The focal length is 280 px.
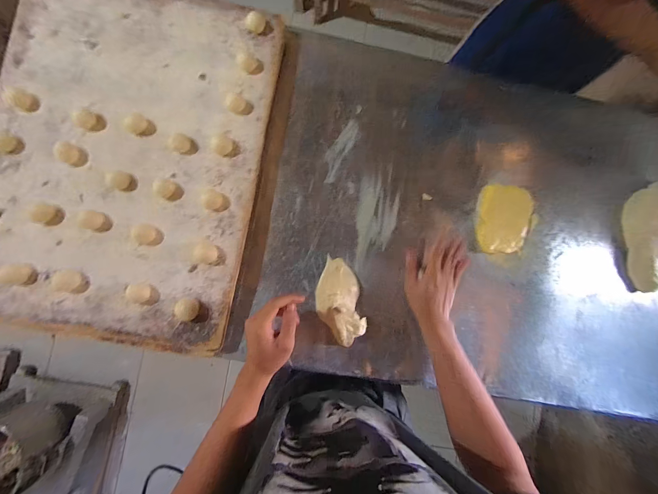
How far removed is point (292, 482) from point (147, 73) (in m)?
0.63

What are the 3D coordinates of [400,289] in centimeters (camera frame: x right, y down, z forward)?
(13.7, 8.1, 52.7)

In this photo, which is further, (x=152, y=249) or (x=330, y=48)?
(x=330, y=48)

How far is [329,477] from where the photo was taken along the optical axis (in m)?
0.28

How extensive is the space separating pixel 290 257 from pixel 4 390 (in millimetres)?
1564

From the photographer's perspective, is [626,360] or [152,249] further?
[626,360]

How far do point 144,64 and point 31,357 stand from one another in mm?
1537

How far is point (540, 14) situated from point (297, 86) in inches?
19.40

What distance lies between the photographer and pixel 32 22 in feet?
1.51

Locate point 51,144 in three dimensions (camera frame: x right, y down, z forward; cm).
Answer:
(-44.8, -16.6, 44.6)

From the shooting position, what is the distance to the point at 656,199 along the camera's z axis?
527mm

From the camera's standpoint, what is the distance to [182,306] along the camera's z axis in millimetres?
436

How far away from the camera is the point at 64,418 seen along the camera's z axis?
1103 millimetres

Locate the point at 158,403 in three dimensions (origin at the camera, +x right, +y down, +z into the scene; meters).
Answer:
(-0.853, 0.784, 1.385)

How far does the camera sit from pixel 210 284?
46.3 centimetres

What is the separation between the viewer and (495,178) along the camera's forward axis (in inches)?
21.43

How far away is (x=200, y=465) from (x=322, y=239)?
378 millimetres

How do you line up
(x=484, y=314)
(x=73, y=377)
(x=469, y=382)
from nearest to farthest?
1. (x=469, y=382)
2. (x=484, y=314)
3. (x=73, y=377)

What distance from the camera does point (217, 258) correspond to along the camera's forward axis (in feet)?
1.53

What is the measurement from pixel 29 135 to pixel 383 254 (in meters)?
0.63

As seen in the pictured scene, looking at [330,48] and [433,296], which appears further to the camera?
[330,48]

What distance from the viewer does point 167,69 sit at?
47.6cm

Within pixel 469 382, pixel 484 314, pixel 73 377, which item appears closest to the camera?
pixel 469 382
